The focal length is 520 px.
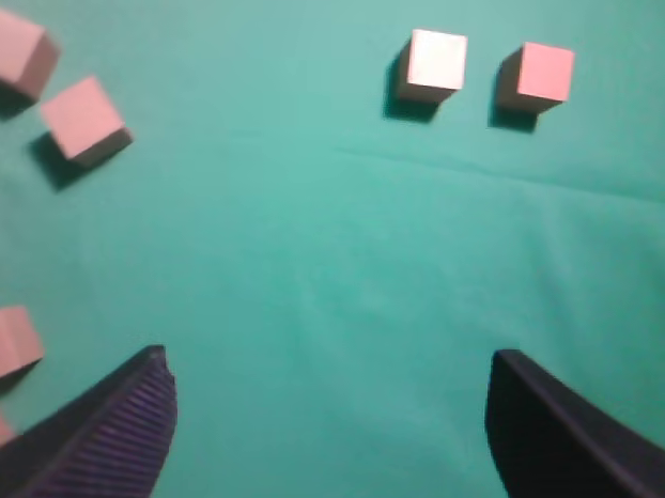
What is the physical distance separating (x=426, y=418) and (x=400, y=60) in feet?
0.71

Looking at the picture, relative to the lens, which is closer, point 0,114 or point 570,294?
point 0,114

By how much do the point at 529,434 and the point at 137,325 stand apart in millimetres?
246

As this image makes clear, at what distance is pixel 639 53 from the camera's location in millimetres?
346

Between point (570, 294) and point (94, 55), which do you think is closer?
point (94, 55)

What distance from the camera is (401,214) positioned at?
0.32 m

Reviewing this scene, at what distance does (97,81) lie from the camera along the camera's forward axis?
267mm

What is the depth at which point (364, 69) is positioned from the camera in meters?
0.32

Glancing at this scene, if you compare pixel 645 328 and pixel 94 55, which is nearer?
pixel 94 55

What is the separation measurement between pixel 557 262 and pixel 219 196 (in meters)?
0.21

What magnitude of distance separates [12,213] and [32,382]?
0.298 ft

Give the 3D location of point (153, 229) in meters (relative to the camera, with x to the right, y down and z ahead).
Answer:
(-0.100, -0.011, 0.295)

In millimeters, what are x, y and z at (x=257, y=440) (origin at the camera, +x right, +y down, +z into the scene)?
(-43, 109, 306)

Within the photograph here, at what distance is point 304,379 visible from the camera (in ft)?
1.02

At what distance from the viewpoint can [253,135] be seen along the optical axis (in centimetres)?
30.7

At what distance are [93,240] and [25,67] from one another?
0.09 metres

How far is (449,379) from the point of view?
32.2 centimetres

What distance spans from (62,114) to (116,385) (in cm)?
21.5

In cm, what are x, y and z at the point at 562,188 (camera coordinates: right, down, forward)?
(14.6, -3.8, 33.4)

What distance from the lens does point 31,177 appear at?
0.28 meters

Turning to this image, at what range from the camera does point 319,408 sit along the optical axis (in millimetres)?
311
